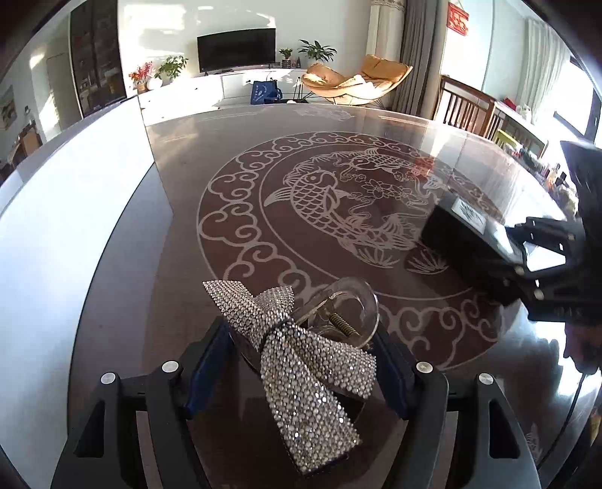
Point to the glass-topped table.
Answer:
(211, 210)

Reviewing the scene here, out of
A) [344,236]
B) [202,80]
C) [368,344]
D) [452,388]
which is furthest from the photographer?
[202,80]

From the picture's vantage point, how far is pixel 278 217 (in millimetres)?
178

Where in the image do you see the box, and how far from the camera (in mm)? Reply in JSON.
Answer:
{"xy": [463, 233], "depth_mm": 131}

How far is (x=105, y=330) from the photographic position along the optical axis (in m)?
0.11

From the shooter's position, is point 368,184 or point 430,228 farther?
point 368,184

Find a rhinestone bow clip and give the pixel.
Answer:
(297, 350)

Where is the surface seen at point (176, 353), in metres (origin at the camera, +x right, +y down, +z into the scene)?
(-0.066, 0.052, 0.111)

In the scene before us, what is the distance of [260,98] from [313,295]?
2.49 meters

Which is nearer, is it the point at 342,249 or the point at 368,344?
the point at 368,344

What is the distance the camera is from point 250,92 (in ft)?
6.80

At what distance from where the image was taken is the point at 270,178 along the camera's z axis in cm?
21.3

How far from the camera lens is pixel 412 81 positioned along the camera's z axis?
167.1 cm

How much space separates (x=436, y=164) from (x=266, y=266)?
288mm

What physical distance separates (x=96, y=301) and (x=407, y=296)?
0.22 metres

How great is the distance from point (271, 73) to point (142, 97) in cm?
154.4

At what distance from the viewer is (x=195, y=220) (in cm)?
17.5

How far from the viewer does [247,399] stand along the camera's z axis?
0.325ft

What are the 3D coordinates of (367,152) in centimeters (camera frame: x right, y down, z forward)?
(9.3, -13.9, 26.4)

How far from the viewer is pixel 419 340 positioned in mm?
118
